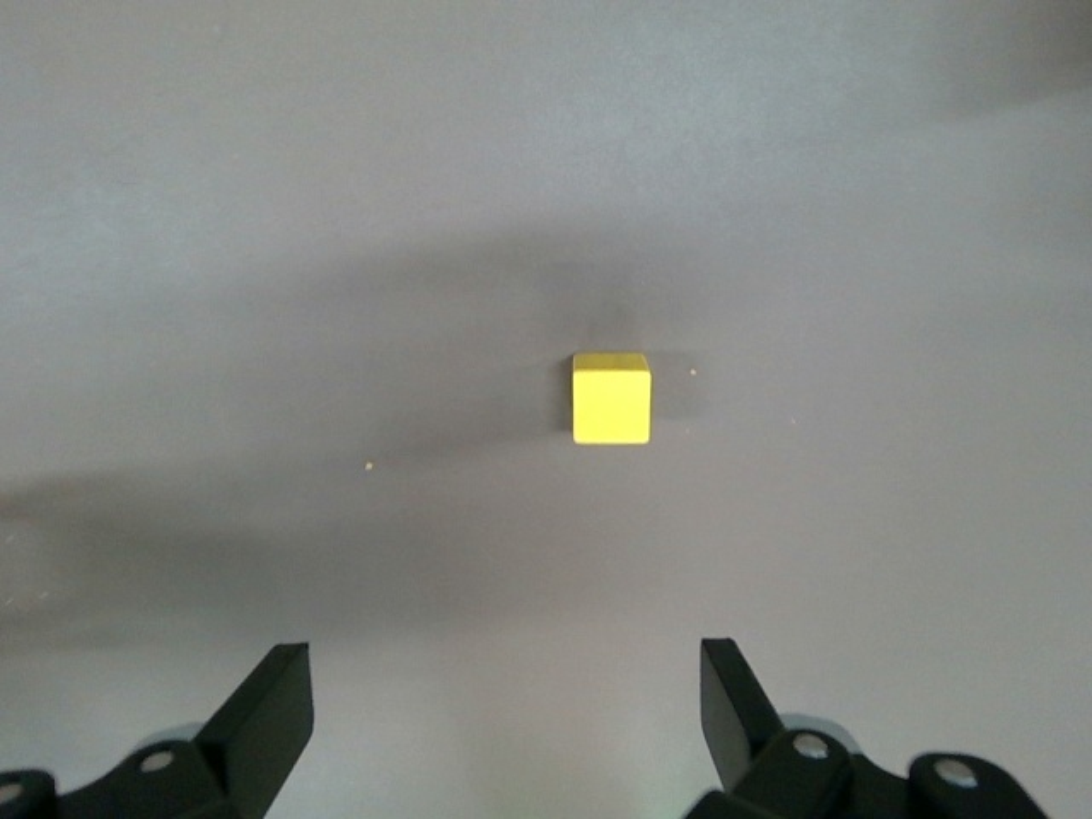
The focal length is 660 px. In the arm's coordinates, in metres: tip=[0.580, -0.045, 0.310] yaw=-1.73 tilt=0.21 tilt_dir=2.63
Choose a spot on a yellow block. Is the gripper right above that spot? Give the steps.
Yellow block: pixel (611, 383)
Spot straight below the gripper: (563, 357)
Gap right in the image ≈ 0.033 m
Gap up in the image ≈ -0.005 m
Image right, in the arm's axes = (cos(yaw), sin(yaw)) = (cos(-1.73), sin(-1.73)) = (-0.159, -0.987)
Image up, in the arm's axes = (-sin(yaw), cos(yaw)) = (0.987, -0.159)
Move = gap right × image right + gap up × image up = 0.033 × (-0.159, -0.987) + (-0.005) × (0.987, -0.159) = (-0.010, -0.032) m
Target = tip + move = (0.580, -0.045) + (-0.010, -0.032) = (0.570, -0.077) m
Distance to move = √((-0.010)² + (-0.032)²) = 0.034 m
Lined up (within 0.02 m)? 0.034 ≥ 0.02, so no
